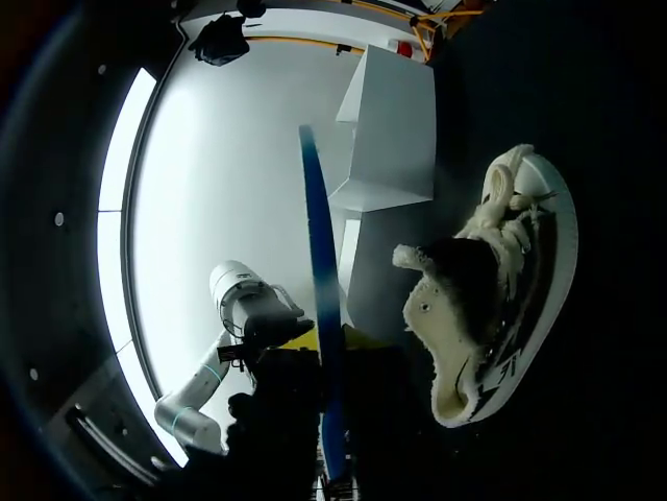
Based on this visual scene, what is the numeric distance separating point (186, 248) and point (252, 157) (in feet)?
2.80

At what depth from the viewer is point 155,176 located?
1.25 m

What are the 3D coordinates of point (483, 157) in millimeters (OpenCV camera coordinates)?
(180, -112, 208)

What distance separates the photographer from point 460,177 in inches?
10.03

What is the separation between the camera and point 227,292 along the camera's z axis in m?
0.28

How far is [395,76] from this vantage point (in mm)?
284

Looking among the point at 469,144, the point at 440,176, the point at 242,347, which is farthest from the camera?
the point at 440,176

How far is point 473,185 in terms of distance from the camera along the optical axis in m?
0.23

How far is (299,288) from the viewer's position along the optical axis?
1.58 m

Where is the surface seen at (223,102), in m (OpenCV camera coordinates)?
(-0.843, -1.096, 1.218)

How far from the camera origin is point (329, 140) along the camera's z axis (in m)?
1.40

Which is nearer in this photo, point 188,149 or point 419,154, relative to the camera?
point 419,154

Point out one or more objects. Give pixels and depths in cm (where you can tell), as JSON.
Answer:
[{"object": "insole", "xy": [321, 314]}, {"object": "shoe", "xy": [500, 303], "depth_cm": 9.5}]

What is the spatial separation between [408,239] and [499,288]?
11.70 inches

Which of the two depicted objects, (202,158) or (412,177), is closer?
(412,177)

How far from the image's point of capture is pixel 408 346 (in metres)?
0.33

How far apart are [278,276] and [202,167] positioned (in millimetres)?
997

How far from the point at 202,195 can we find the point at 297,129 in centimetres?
82.8
